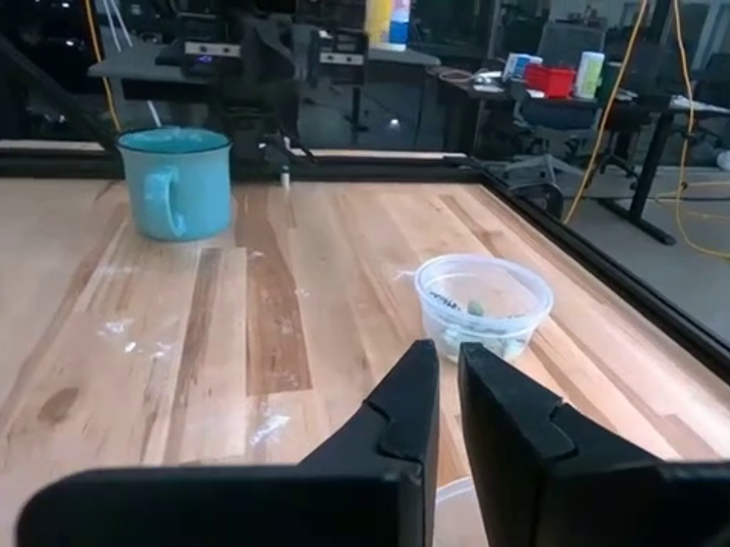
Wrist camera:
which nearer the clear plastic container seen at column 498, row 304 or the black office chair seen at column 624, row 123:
The clear plastic container
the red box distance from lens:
2.636m
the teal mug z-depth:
0.467m
